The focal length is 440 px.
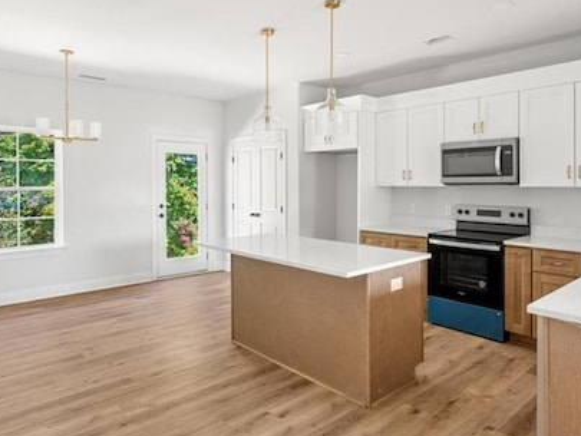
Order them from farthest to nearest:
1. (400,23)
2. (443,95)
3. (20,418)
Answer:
1. (443,95)
2. (400,23)
3. (20,418)

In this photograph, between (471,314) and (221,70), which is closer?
(471,314)

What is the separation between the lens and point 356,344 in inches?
111

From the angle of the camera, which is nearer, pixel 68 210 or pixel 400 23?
pixel 400 23

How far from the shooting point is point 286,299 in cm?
334

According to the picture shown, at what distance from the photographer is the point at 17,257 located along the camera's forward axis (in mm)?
5379

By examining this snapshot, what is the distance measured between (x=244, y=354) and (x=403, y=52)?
10.4 feet

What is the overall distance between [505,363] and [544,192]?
5.49 ft

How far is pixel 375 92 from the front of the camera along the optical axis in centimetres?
555

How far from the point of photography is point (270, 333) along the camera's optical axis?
3514mm

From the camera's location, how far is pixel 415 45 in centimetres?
404

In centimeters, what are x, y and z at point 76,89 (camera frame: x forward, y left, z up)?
(565, 266, 161)

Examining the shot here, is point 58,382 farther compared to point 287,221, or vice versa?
point 287,221

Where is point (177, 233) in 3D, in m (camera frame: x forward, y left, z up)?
(6.75, 1.68, -0.22)

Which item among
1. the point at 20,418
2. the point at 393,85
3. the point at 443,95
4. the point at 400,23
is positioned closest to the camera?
the point at 20,418

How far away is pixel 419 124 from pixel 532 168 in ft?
4.10

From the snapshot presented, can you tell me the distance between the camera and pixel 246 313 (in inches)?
149

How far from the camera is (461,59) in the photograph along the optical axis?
4493 mm

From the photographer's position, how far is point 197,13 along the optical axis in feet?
11.0

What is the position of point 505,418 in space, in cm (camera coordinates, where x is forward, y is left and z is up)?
(258, -126, -117)

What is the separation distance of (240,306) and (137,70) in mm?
3065

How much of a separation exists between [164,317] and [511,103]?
398 cm

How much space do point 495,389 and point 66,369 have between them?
309 centimetres
